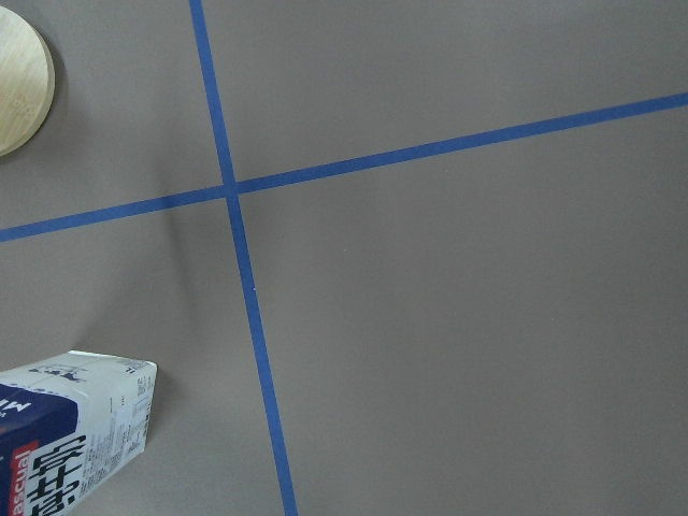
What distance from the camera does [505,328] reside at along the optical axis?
39.2 cm

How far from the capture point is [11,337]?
1.326 feet

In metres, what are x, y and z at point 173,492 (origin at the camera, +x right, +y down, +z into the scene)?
(-0.136, 0.185, 0.399)

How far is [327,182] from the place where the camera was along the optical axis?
15.65 inches

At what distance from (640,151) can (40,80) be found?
1.562 feet

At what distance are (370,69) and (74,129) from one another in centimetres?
24.4

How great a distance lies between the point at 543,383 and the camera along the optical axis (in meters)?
0.391

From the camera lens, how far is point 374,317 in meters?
0.395

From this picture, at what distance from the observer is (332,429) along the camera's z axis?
0.395 metres

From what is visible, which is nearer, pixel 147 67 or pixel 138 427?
pixel 138 427

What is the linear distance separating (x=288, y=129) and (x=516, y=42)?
0.193m

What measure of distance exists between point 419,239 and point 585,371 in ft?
0.541

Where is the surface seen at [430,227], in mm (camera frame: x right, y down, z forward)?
(68, -27, 395)

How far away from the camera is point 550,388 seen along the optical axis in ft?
1.281

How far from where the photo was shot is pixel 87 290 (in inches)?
15.85

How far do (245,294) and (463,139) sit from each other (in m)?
0.212

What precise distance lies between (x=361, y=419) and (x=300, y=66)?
0.936 ft

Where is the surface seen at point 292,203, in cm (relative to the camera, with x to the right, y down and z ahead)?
(-4.1, -4.6, 39.8)

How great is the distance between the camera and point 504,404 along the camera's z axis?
1.284 feet
